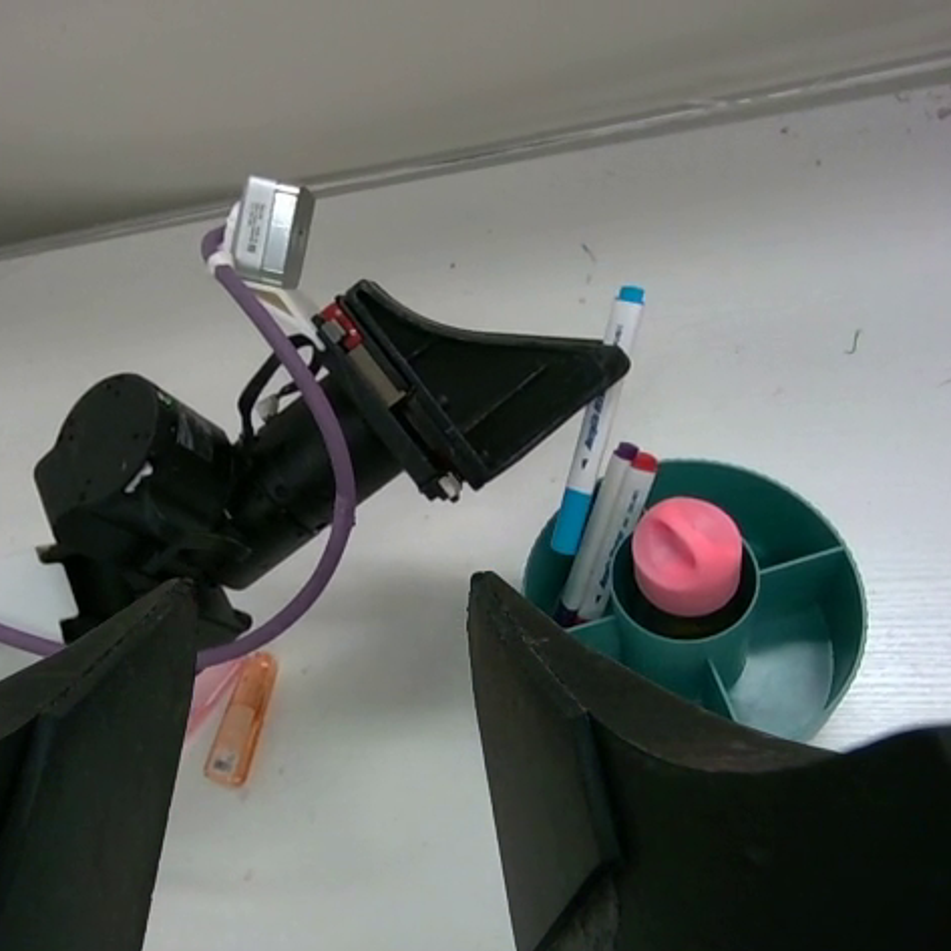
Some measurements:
1. Grasp planning: width of the pink cap seen at <688, 551>?
Approx. 4.0cm
2. Seen from the camera, which is farther off, the orange marker seen at <232, 748> or the blue marker seen at <626, 316>?
The orange marker
3. Looking at this photo, what's the depth of the pink cap seen at <688, 551>?
Approx. 30.8cm
